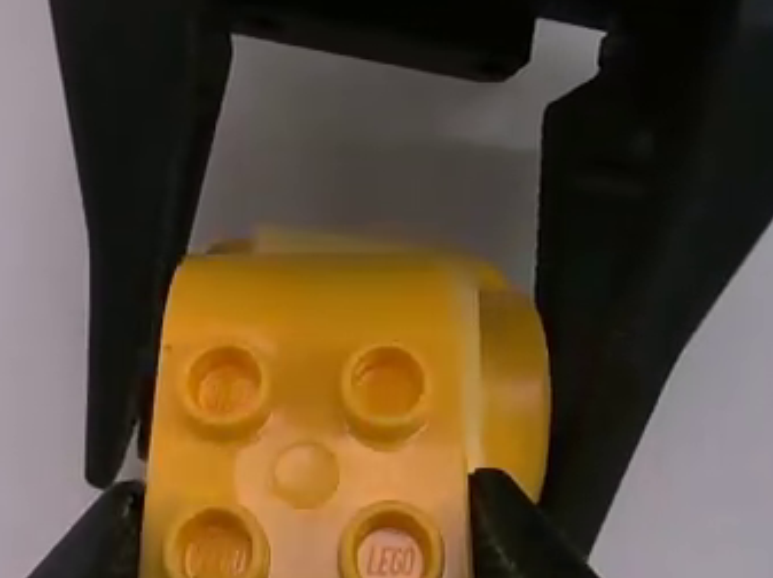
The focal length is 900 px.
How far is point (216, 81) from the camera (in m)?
0.13
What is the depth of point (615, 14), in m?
0.12
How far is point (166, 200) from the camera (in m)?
0.11
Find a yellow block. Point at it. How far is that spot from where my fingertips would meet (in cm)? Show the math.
Where the fingertips would meet: pixel (315, 526), depth ≈ 9.5 cm
Yellow block: pixel (340, 386), depth ≈ 9.0 cm
Forward = object depth − fingertip depth = 9.0 − 9.5 = -0.5 cm
Right of the fingertips ≈ 0.3 cm
Down from the fingertips ≈ -1.6 cm
Total distance = √(forward² + right² + down²) = √((-0.5)² + 0.3² + (-1.6)²) = 1.7 cm
